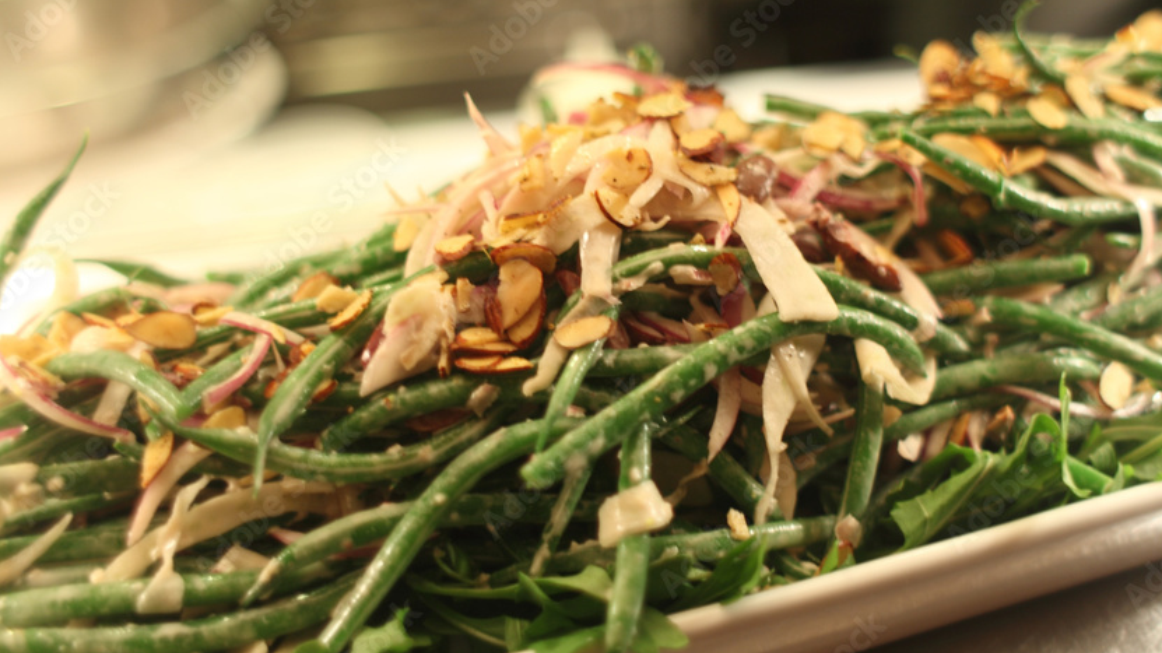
Width of the green bean at [699, 376] please.
Answer: 0.9 cm
